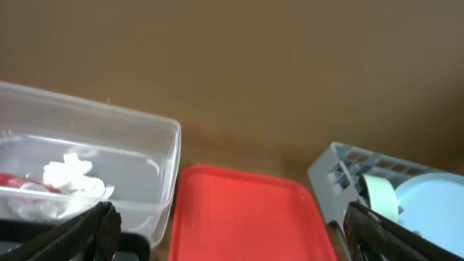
Distance from the fingertips to the red tray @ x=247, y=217: 37.5 cm.
